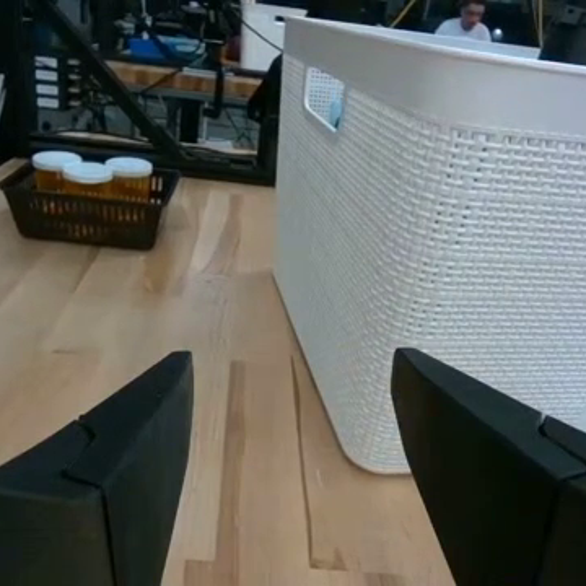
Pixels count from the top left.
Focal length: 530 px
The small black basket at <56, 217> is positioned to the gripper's left.
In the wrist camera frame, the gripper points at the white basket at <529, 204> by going up.
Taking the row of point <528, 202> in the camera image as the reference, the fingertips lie below it.
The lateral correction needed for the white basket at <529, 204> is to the right.
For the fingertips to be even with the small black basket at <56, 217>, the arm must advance 38.2 centimeters.
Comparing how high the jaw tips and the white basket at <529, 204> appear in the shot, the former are lower.
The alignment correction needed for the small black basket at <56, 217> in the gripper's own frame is 19.2 centimeters left and 5.0 centimeters down.
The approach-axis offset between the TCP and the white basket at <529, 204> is 10.8 centimeters.
